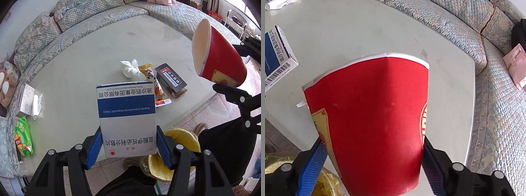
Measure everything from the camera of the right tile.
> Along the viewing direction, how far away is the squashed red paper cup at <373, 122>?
Estimated at 8.6 cm.
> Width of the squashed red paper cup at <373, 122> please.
Something like 7.0 cm.
